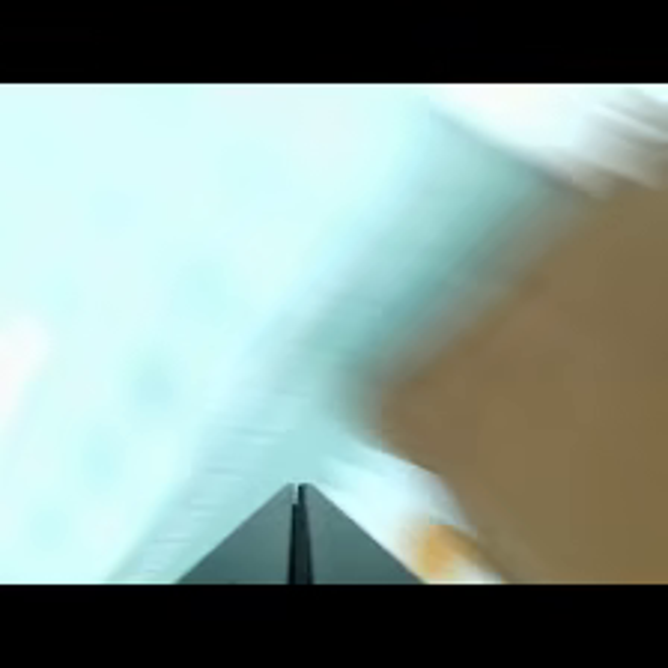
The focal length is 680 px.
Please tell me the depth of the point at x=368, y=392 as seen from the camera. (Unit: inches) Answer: 15.5 in
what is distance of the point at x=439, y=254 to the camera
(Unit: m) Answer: 0.373 m
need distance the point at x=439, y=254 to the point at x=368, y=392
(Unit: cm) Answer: 8.7 cm
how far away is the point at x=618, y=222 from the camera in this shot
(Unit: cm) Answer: 32.5 cm
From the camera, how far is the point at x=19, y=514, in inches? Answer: 20.9 in
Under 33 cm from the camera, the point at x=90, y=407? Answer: no
